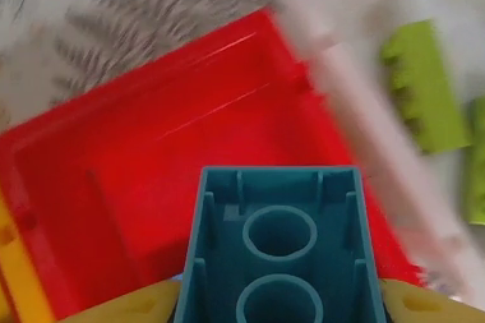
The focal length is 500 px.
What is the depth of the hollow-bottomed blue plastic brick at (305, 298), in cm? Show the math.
True size: about 3.1 cm
Endpoints: (180, 298), (380, 298)
Apparent size = 380 - 180 = 200 px
Depth = focal length * true size / apparent size = 500 * 3.1 / 200 = 7.8 cm
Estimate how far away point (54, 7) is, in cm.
27.5
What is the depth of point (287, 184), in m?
0.097
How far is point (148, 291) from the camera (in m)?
0.085
